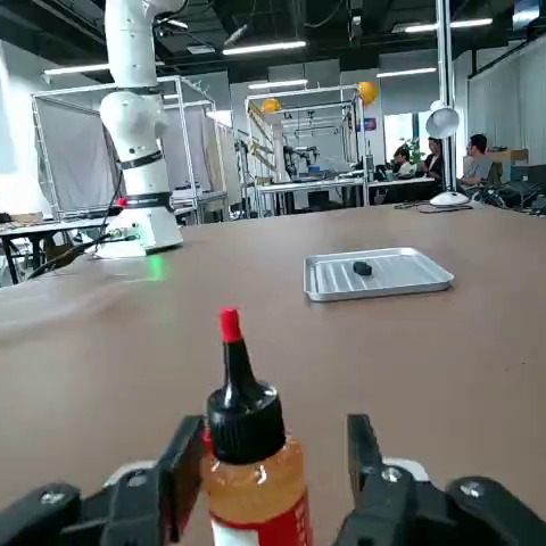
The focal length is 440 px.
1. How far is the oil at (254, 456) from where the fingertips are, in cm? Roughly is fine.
Roughly 3 cm.
